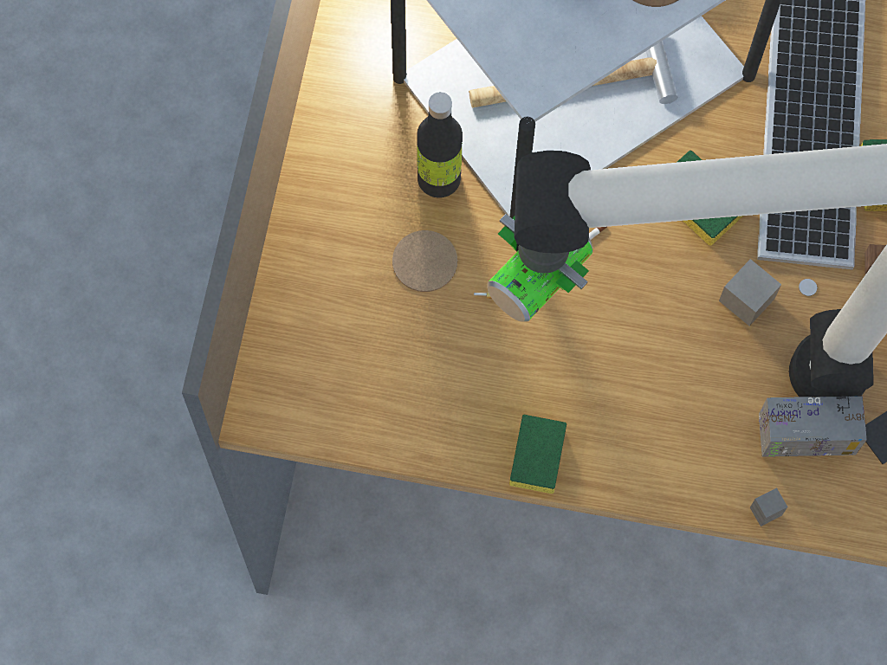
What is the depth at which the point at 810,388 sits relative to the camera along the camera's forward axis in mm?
2585

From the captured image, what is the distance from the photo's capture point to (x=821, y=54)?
277.3 centimetres

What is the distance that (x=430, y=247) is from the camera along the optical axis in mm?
2682

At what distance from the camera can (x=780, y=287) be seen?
2621mm

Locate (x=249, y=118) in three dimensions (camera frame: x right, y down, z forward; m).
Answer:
(-0.246, -0.272, 2.501)

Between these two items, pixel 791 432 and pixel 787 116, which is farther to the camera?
pixel 787 116

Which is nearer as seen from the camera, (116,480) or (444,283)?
(444,283)

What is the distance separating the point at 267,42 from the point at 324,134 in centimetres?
23.5

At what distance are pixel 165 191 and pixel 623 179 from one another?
5.733ft

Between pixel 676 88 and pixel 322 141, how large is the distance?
0.500 meters

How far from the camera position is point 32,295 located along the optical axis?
360.8 centimetres

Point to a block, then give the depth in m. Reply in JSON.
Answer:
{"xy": [768, 506], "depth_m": 2.520}

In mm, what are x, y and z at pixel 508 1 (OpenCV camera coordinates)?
(81, -412, 2452)

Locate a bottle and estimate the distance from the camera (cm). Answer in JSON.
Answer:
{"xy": [439, 149], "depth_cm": 257.4}

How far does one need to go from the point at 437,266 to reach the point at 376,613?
94.4 cm

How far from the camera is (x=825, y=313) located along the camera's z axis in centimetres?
252.7

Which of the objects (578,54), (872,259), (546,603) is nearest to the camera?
(578,54)

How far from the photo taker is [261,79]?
8.269 ft

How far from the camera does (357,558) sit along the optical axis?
344.6cm
